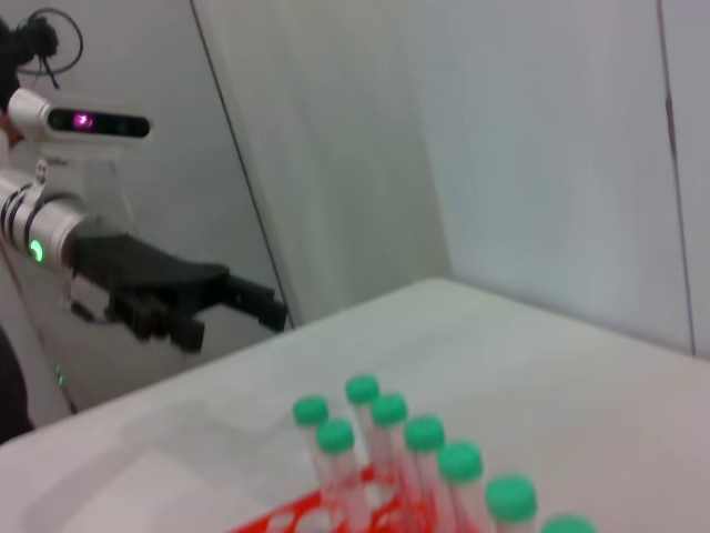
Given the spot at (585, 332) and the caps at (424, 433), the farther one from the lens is the spot at (585, 332).
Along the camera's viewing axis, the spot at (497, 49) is 0.698m out.
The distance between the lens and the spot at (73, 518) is 0.571m.
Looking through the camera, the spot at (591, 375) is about 0.602m away.
